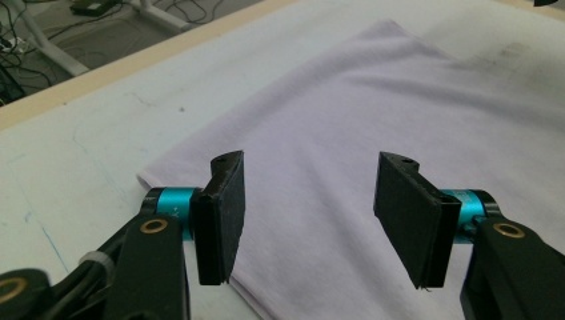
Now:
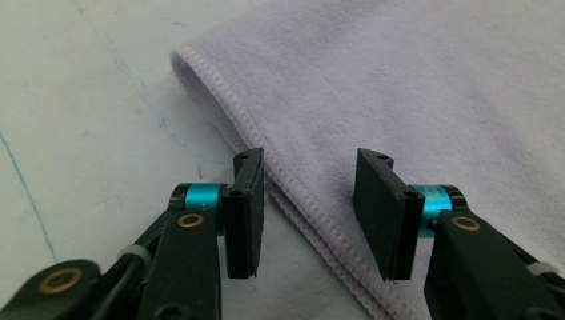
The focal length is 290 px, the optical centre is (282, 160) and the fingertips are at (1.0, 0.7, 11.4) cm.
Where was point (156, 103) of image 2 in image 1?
[131, 201]
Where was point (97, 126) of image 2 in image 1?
[98, 218]
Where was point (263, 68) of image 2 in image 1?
[187, 175]
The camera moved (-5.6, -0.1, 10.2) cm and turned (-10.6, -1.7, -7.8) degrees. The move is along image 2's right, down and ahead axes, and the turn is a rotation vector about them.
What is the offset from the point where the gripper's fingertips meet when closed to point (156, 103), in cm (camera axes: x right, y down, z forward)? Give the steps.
In image 1: (131, 201)
Lens distortion: small
With the camera's turn undone = (131, 201) rotated by (10.6, 1.7, 7.8) degrees = (142, 127)
Shift in y = 127 - 103 = 24 px
Pixels from centre = 127 - 160 = -33 px
Depth = (focal length · move down - pixels from centre · move ahead) / shift = (290 · (-0.1) - (-33) · 10.2) / 24 = (-29 - (-336.6)) / 24 = 307.6 / 24 = 12.8 cm
Right of the camera = (x - centre x) · depth / focal length = (156 - 282) · 12.8 / 290 = -5.6 cm
Down from the camera = (y - centre y) · depth / focal length = (103 - 160) · 12.8 / 290 = -2.5 cm
Offset = (right, down, depth) - fingertips = (-5.6, -2.5, 12.8) - (1.0, 0.7, 11.4) = (-6.6, -3.2, 1.4) cm
Between the fingers? no
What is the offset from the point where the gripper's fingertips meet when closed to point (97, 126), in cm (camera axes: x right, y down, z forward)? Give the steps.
In image 1: (98, 218)
Lens distortion: small, but there's too little parallax to triangulate reliably
Depth ≈ 11.9 cm
Right of the camera = (x - centre x) · depth / focal length = (97 - 282) · 11.9 / 290 = -7.6 cm
Down from the camera = (y - centre y) · depth / focal length = (126 - 160) · 11.9 / 290 = -1.4 cm
Offset = (right, down, depth) - fingertips = (-7.6, -1.4, 11.9) - (1.0, 0.7, 11.4) = (-8.6, -2.1, 0.5) cm
Between the fingers? no
